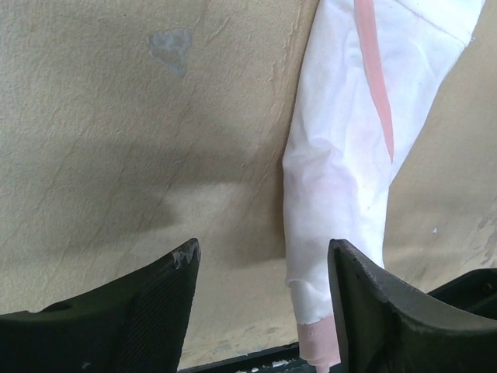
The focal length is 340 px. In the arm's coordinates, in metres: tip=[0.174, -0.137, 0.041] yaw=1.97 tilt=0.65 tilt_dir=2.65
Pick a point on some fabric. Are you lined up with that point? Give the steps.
Fabric: at (387, 44)
Going straight down, the gripper lands at: (238, 211)
Gap right in the image ~ 0.082 m
Gap up in the image ~ 0.081 m
Image right, in the arm's axes = (cos(yaw), sin(yaw)) = (cos(1.97), sin(1.97)) = (-0.389, 0.921)
Image up, in the arm's axes = (-sin(yaw), cos(yaw)) = (-0.921, -0.389)
Move = gap right * image right + gap up * image up = 0.082 * (-0.389, 0.921) + 0.081 * (-0.921, -0.389) = (-0.106, 0.044) m
New position = tip + move = (0.174, -0.137) + (-0.106, 0.044) = (0.068, -0.093) m
Distance to move = sqrt((-0.106)**2 + 0.044**2) = 0.115 m
Lined up (within 0.02 m)? 0.115 >= 0.02, so no
